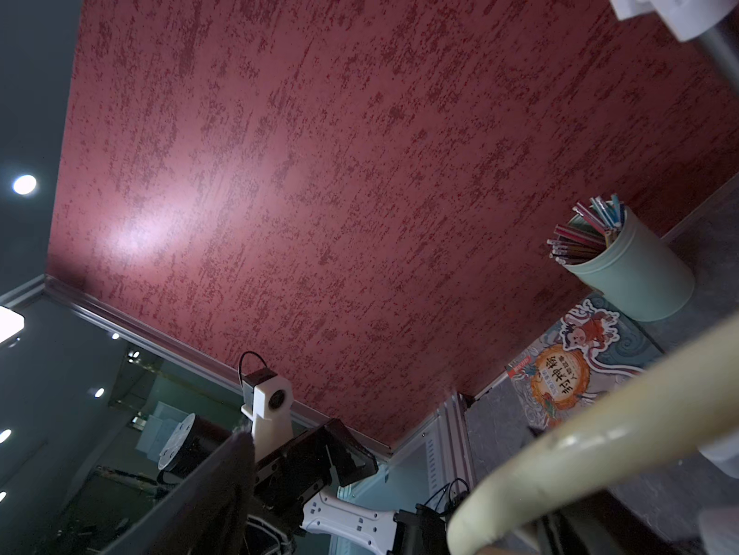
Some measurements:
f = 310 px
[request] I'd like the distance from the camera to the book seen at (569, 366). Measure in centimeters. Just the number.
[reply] 53.2
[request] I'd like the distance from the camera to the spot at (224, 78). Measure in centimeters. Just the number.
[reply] 49.8
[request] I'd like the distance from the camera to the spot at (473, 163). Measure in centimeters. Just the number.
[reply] 52.0
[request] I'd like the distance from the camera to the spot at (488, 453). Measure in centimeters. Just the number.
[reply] 60.2
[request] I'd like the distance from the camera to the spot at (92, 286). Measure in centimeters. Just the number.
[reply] 72.5
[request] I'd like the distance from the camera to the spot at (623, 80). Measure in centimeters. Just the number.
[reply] 44.3
